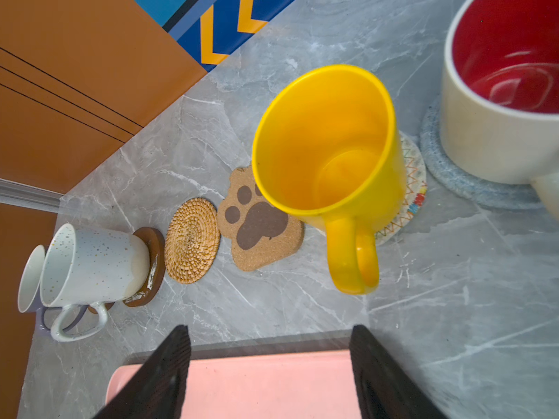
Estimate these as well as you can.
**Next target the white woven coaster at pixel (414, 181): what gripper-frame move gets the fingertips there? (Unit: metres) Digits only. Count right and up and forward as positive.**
[0.113, 0.019, 0.109]

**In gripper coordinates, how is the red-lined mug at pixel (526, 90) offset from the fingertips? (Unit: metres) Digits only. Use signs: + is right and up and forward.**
[0.163, 0.080, 0.100]

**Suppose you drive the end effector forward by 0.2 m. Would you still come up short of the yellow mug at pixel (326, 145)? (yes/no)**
No

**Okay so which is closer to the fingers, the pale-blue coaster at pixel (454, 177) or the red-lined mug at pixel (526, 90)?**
pale-blue coaster

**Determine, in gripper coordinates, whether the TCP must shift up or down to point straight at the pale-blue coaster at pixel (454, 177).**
up

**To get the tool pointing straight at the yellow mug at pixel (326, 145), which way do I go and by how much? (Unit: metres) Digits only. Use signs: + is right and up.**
[0.045, 0.041]

